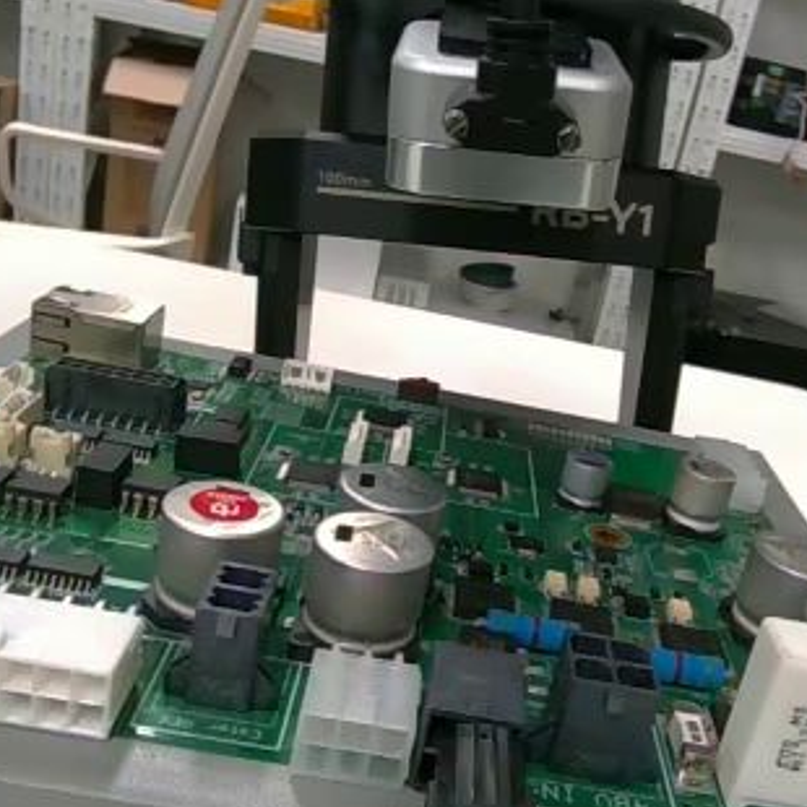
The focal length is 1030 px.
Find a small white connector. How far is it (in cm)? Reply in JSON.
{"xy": [357, 719], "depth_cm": 12.6}
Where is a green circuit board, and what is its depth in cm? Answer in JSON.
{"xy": [521, 529], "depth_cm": 20.6}
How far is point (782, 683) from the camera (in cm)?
13.0
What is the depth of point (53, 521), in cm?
17.3
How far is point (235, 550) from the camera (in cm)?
14.9
